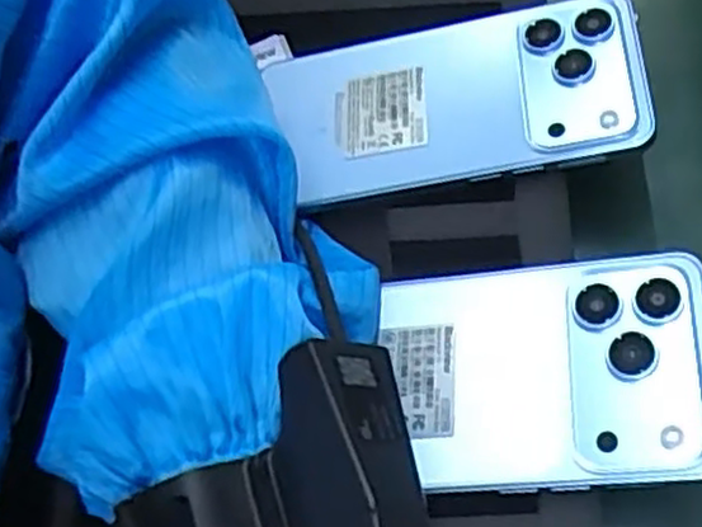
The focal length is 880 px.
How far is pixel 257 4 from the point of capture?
0.392 metres

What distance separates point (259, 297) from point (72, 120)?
0.084 m

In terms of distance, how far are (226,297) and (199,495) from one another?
0.058 metres

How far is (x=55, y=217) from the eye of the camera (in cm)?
30.0

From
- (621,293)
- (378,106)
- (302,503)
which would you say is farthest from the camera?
(378,106)

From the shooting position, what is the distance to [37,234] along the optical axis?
1.000ft

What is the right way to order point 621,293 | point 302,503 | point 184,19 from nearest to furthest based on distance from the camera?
point 302,503 < point 621,293 < point 184,19

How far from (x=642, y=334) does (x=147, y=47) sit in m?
0.193

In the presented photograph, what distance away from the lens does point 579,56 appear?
336 millimetres

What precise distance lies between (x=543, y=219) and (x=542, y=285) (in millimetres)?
42

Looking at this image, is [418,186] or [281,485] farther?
[418,186]

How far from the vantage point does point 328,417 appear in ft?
0.820

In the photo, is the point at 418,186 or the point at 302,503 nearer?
the point at 302,503

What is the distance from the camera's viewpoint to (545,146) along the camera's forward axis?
0.326 m

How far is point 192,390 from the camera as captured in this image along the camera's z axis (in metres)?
0.270

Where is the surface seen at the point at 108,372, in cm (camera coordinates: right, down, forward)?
(-6.7, 3.0, 26.4)

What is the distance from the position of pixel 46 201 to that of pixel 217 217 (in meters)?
0.052

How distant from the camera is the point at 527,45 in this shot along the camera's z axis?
13.61 inches

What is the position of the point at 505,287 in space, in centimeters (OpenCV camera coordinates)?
(5.5, 0.9, 31.1)

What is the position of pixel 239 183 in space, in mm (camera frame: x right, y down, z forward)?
(-37, -28, 308)

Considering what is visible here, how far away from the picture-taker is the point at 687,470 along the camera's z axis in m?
0.263

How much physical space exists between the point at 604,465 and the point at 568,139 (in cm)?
12.3
